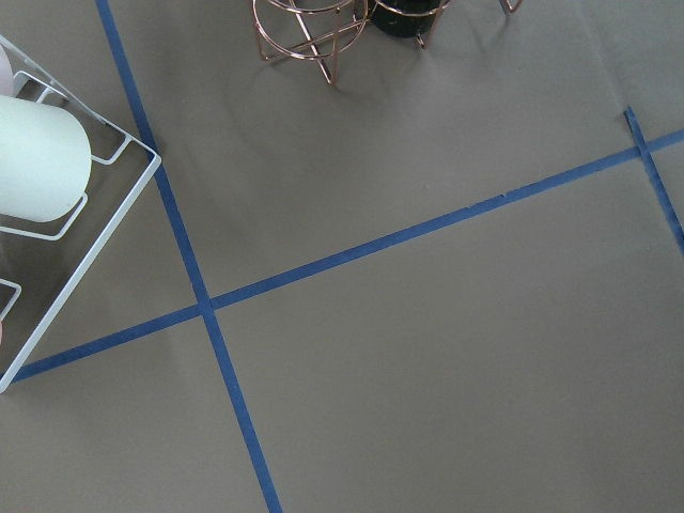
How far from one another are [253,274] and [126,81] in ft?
0.642

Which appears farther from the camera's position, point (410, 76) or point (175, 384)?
point (410, 76)

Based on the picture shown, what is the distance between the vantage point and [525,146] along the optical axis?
433 mm

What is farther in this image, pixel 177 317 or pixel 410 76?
pixel 410 76

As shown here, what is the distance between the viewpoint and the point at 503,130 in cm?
43.3

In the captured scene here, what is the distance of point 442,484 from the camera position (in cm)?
40.3

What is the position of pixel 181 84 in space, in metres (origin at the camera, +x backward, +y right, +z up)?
(-0.421, -0.137, 0.148)

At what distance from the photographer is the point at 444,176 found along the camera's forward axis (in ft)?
1.400

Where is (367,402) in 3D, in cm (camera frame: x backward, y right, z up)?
(-40.6, 2.0, -11.7)

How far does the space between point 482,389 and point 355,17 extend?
13.24 inches

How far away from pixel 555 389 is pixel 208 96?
38.1 cm

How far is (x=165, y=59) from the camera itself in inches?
16.64

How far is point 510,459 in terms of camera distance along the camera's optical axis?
408 mm

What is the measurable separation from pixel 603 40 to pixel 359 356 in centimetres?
35.7

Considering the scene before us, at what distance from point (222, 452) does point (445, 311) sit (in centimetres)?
21.3

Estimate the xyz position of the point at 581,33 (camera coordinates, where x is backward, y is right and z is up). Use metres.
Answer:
(-0.446, 0.215, 0.203)

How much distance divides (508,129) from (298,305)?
0.776 feet

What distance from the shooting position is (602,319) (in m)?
0.423

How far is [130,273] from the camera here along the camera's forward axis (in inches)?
15.94

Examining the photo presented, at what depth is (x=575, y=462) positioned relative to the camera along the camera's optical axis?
1.346 feet
